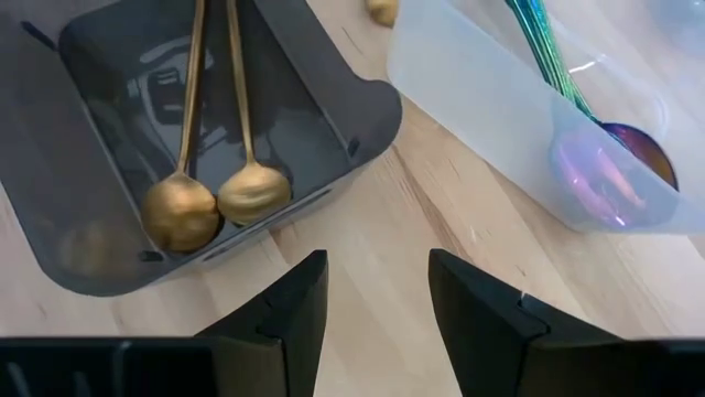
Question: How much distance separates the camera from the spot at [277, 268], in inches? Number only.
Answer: 7.8

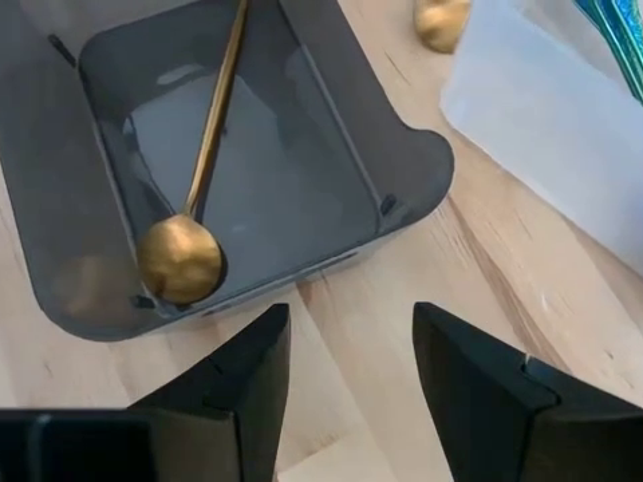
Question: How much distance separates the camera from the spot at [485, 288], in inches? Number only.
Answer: 8.3

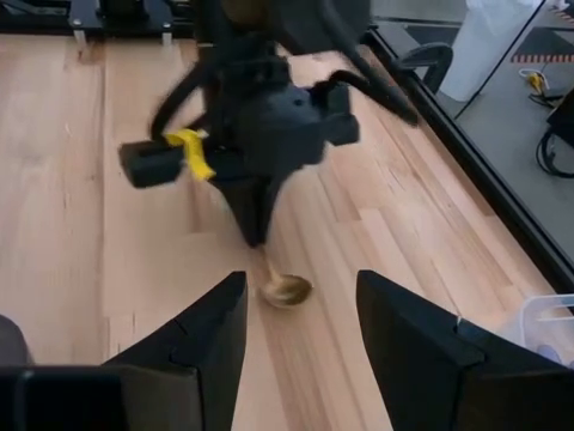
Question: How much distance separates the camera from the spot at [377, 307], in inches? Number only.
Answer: 3.7

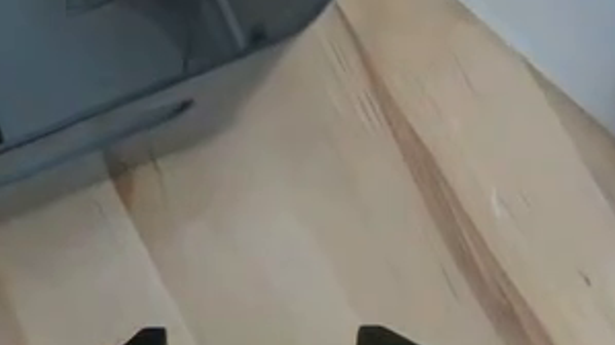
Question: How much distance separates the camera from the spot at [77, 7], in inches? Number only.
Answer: 8.1

